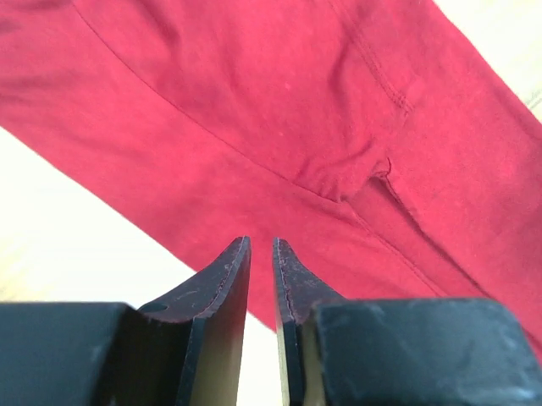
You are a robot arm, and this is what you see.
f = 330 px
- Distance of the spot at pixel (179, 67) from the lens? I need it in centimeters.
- Roughly 21.7 cm.
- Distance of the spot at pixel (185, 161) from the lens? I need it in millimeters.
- Estimated at 225 mm.
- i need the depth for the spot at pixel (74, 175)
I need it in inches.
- About 8.6 in from the camera.
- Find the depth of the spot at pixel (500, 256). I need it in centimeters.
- It's roughly 26.2 cm from the lens.
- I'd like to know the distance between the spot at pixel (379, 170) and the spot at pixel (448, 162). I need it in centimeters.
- roughly 5.5 cm
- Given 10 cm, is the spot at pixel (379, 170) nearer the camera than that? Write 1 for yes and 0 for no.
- 0
